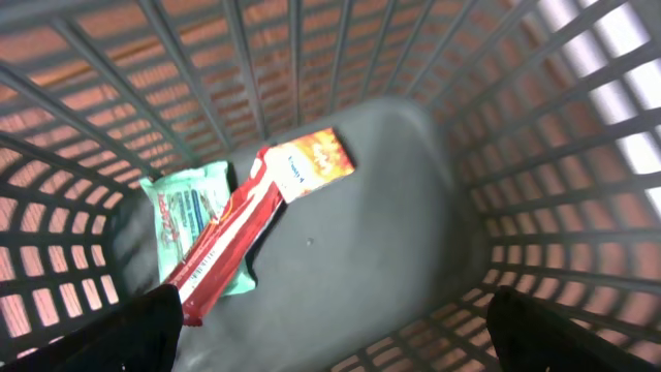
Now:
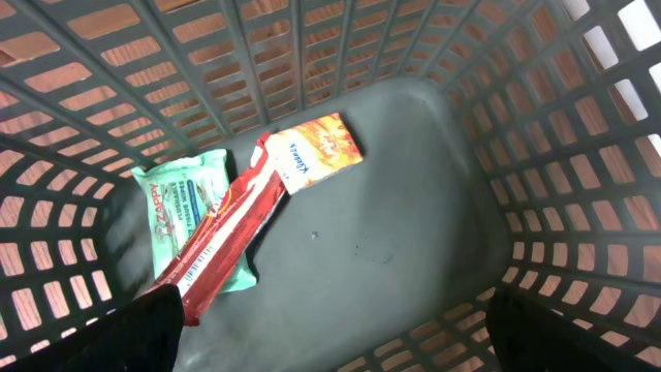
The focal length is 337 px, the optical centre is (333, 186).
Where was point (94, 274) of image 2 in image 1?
[103, 278]
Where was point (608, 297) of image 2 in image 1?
[572, 290]
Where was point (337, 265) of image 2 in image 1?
[331, 269]
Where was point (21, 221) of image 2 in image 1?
[42, 227]
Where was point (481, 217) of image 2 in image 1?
[464, 224]
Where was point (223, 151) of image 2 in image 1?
[225, 163]
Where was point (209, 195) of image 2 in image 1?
[211, 204]
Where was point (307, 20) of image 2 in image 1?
[305, 47]
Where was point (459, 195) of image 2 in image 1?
[443, 204]
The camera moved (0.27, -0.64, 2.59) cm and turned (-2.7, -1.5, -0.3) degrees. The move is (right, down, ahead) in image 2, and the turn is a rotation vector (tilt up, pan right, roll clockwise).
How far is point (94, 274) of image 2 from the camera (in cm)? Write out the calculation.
Match in image 1: (103, 278)
Lens distortion: small
With the camera's turn undone = (103, 278) rotated by (2.7, 1.5, 0.3) degrees = (118, 259)
Shift in x = 118 − 94 = 24 px
Pixels from centre = 118 − 333 = -215 px
Depth = (focal length × move right − pixels from centre × move ahead) / shift = (337 × 0.27 − (-215) × 2.59) / 24 = (90.99 − (-556.85)) / 24 = 647.84 / 24 = 27.0 cm
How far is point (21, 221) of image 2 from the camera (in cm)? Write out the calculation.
Match in image 1: (42, 227)
Lens distortion: small
With the camera's turn undone = (42, 227) rotated by (2.7, 1.5, 0.3) degrees = (58, 209)
Shift in x = 58 − 21 = 37 px
Pixels from centre = 58 − 333 = -275 px
Depth = (focal length × move right − pixels from centre × move ahead) / shift = (337 × 0.27 − (-275) × 2.59) / 37 = (90.99 − (-712.25)) / 37 = 803.24 / 37 = 21.7 cm
